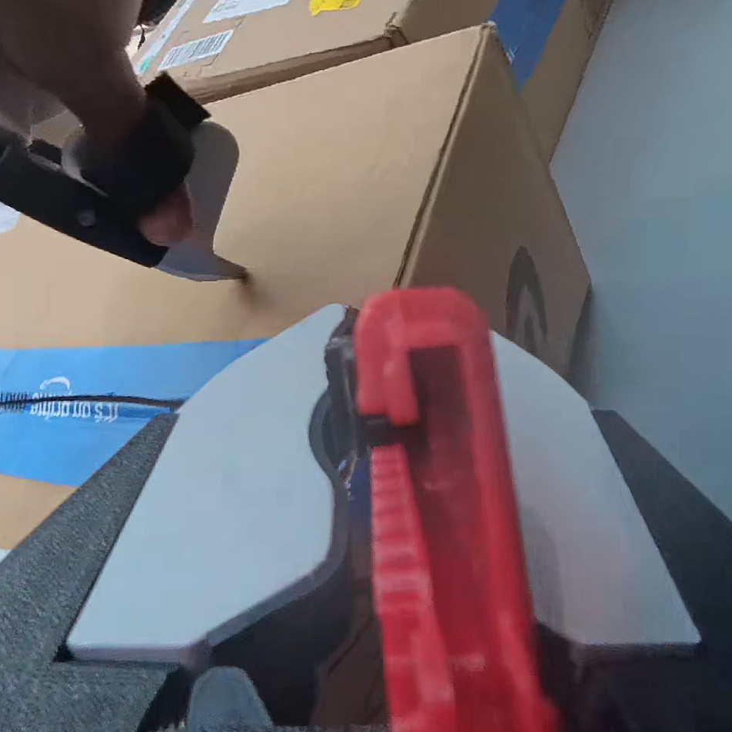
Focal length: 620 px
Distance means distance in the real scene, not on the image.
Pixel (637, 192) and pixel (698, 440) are 20.1 cm apart.
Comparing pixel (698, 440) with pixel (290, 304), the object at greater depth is pixel (698, 440).
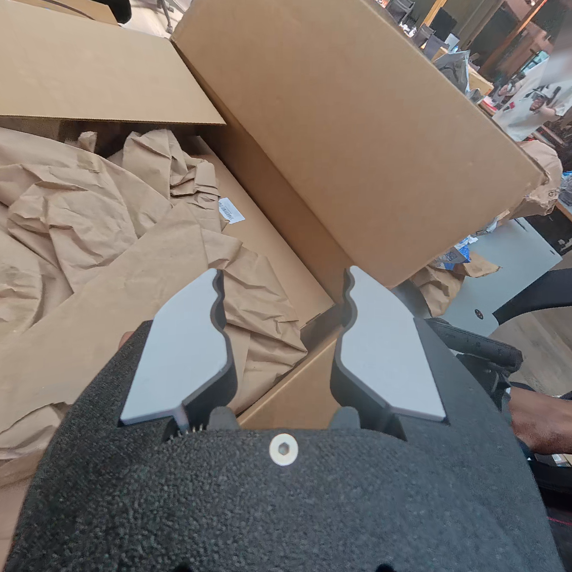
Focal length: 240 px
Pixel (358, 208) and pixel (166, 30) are 345.4 cm apart.
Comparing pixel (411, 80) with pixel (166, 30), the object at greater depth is pixel (166, 30).
